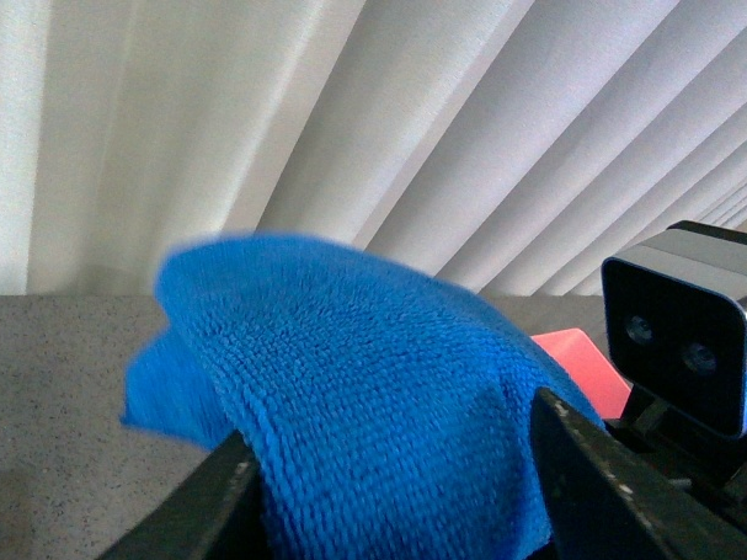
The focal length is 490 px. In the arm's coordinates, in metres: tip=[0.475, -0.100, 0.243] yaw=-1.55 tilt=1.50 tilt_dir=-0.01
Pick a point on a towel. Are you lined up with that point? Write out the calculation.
Towel: pixel (374, 380)
Where the gripper would land if lowered straight down: (405, 406)
Offset right in the picture ≈ -0.011 m
Offset up in the picture ≈ -0.004 m
Picture right, in the arm's axes = (cos(yaw), sin(yaw)) = (cos(-1.55), sin(-1.55)) = (0.021, -1.000)
Picture up, in the arm's axes = (-sin(yaw), cos(yaw)) = (1.000, 0.021)
Move = offset right × picture right + offset up × picture up = -0.011 × (0.021, -1.000) + (-0.004) × (1.000, 0.021) = (-0.004, 0.011) m
Target = tip + move = (0.475, -0.100) + (-0.004, 0.011) = (0.471, -0.089) m
Distance to move = √((-0.004)² + 0.011²) = 0.012 m
Lined up (within 0.02 m)? 0.012 < 0.02, so yes
